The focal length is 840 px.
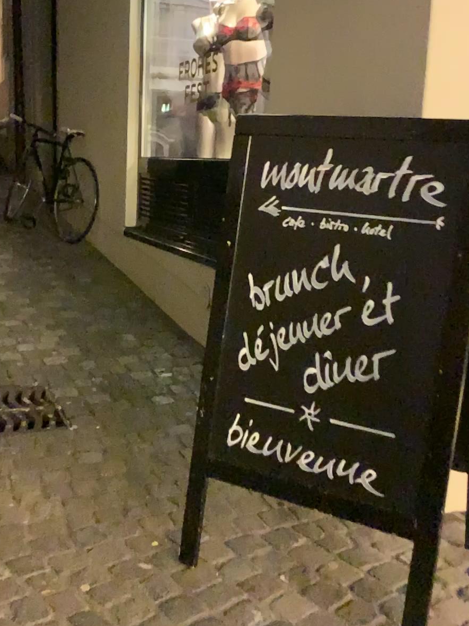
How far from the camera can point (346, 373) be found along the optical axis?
2126 millimetres

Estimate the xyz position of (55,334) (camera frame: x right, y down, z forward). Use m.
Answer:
(-0.91, 0.11, 4.25)

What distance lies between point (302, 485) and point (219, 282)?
1.87 ft

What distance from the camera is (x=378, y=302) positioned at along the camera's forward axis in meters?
2.08

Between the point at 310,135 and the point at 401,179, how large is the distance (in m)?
0.28

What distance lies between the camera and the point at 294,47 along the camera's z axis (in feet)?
10.2

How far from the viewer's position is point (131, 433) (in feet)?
10.3

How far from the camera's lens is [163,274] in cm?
455

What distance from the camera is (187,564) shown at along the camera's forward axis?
2322mm

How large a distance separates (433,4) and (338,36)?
0.51m

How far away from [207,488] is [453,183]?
127cm

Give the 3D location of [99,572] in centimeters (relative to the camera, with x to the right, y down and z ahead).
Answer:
(-36, 69, 226)

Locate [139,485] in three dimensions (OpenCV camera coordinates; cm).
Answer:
(-31, 56, 276)

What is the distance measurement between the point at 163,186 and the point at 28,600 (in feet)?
10.0

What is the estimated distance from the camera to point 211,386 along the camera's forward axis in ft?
7.45

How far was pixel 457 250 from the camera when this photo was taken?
1981mm

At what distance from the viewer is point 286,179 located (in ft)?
7.24
